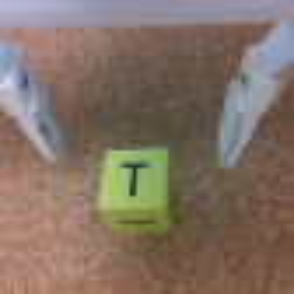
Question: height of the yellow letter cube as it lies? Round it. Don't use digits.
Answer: Four centimetres.

